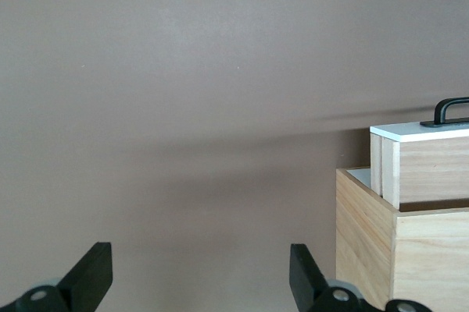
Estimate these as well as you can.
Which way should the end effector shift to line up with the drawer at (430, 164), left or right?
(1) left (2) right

(2) right

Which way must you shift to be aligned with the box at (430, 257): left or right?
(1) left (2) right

(2) right

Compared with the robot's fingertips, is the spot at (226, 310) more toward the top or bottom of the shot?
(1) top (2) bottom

(2) bottom

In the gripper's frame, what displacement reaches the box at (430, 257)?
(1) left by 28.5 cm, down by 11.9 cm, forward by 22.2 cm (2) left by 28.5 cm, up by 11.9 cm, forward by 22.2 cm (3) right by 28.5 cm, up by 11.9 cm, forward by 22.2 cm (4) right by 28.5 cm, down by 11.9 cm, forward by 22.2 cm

(4) right by 28.5 cm, down by 11.9 cm, forward by 22.2 cm

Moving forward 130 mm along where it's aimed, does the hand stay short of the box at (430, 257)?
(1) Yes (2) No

(1) Yes

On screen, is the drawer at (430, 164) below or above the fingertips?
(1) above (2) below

(1) above

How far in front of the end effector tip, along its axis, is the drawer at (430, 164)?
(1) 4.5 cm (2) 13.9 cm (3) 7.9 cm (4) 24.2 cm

(4) 24.2 cm

